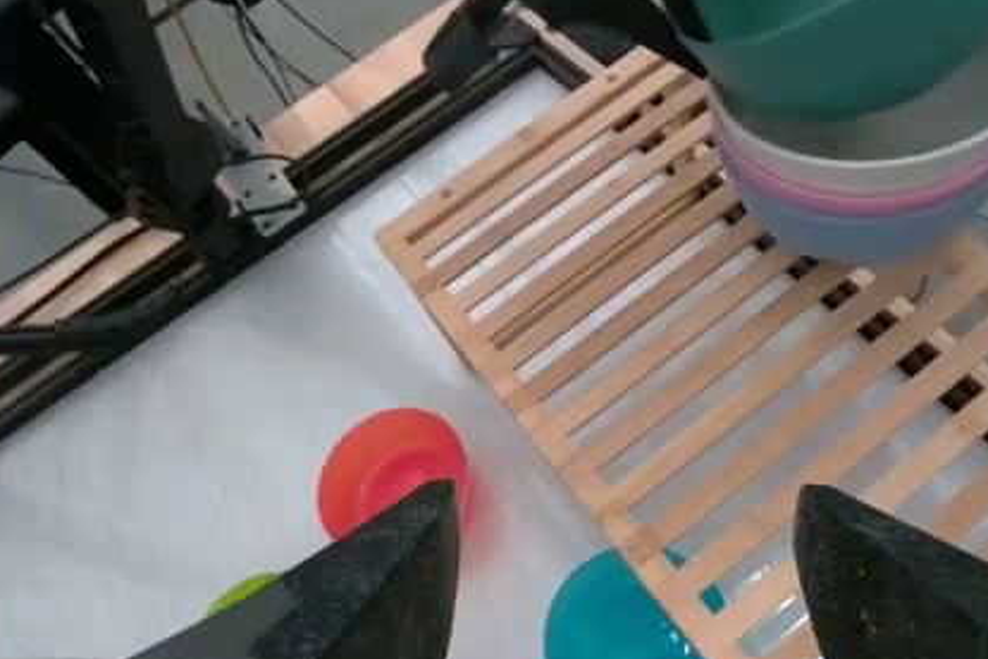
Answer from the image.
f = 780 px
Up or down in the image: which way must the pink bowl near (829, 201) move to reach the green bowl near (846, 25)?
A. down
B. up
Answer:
B
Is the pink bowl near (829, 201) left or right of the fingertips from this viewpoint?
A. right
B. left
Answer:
A
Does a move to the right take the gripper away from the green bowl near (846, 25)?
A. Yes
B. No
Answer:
B
